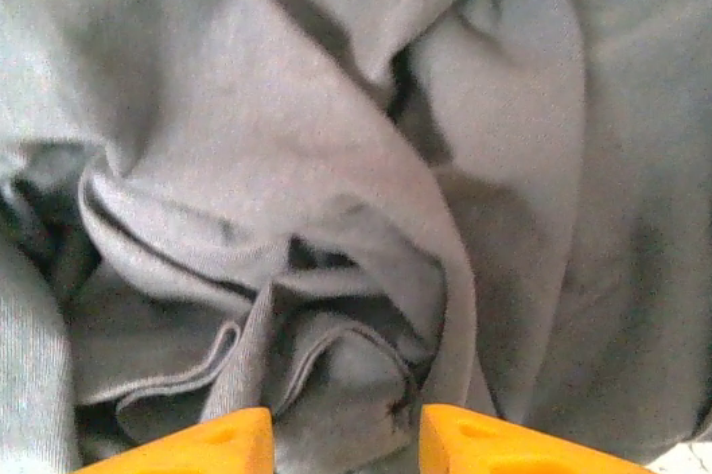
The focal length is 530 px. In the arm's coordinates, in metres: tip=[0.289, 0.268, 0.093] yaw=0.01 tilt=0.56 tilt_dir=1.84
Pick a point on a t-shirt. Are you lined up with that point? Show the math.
T-shirt: pixel (310, 150)
Spot straight below the gripper: (368, 391)
Offset right in the image ≈ -0.011 m
Offset up in the image ≈ 0.058 m
Image right, in the arm's axes = (cos(yaw), sin(yaw)) = (cos(0.01), sin(0.01)) = (1.000, 0.010)
Image up, in the arm's axes = (-sin(yaw), cos(yaw)) = (-0.010, 1.000)
Move = offset right * image right + offset up * image up = -0.011 * (1.000, 0.010) + 0.058 * (-0.010, 1.000) = (-0.012, 0.058) m
New position = tip + move = (0.289, 0.268) + (-0.012, 0.058) = (0.277, 0.326) m
Distance to move = sqrt((-0.012)^2 + 0.058^2) = 0.059 m
Lined up (within 0.02 m)? 0.059 >= 0.02, so no
